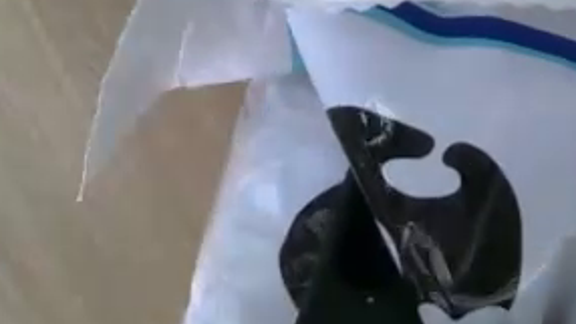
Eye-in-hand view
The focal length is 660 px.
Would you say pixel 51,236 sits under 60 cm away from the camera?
Yes
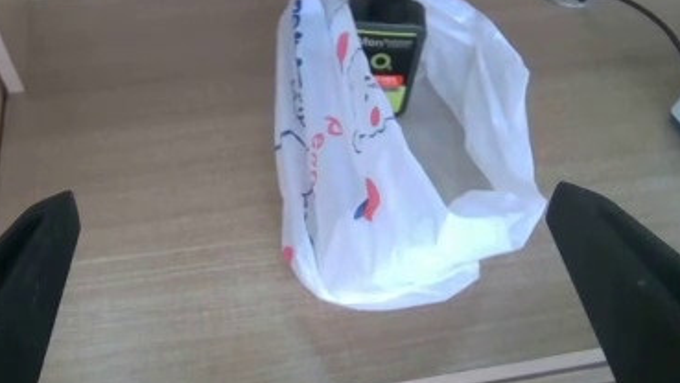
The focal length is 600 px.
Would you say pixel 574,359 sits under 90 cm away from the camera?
Yes
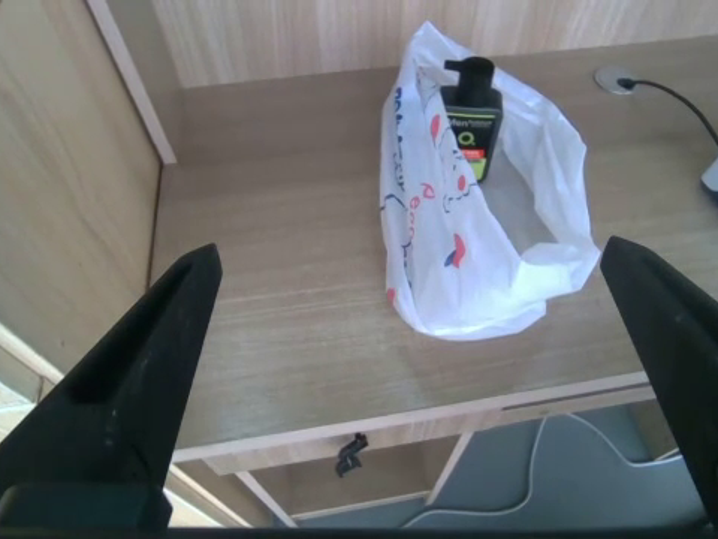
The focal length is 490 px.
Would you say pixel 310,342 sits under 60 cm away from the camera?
Yes
